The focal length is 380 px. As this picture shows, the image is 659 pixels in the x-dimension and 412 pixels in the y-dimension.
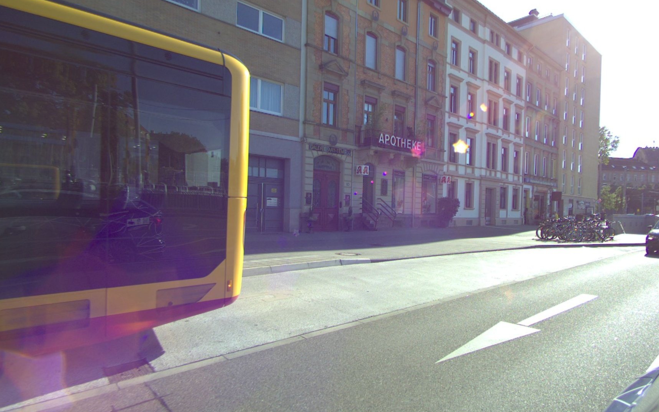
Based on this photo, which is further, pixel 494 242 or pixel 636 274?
pixel 494 242

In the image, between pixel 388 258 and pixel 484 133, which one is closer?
pixel 388 258

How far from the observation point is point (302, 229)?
19.1 metres

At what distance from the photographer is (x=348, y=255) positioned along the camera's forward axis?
9.90 metres

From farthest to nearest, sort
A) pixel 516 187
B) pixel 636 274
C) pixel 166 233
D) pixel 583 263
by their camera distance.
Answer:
pixel 516 187 > pixel 583 263 > pixel 636 274 > pixel 166 233

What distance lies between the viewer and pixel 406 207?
2488 centimetres

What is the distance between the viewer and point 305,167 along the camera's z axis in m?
19.2

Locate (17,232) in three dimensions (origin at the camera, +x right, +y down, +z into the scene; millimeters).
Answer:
(-2574, 206, 3072)

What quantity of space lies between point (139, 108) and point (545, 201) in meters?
45.5

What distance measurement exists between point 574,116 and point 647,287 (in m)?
45.7

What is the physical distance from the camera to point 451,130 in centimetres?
2870

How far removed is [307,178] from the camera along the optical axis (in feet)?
63.1

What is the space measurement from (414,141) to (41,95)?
71.3 ft

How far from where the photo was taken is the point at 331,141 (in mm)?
20075

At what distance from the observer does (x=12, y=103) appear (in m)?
4.45

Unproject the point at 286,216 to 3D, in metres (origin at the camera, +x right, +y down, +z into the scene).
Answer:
(-2.14, 0.51, 19.00)

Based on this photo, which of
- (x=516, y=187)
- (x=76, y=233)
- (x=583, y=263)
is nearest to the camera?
(x=76, y=233)

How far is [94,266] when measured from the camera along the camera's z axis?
344cm

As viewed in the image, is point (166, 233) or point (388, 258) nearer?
point (166, 233)

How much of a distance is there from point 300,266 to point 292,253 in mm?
1424

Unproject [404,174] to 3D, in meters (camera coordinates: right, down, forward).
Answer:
(4.81, -1.98, 24.63)

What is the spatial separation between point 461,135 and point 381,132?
35.5ft

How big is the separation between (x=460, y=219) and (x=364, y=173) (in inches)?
434
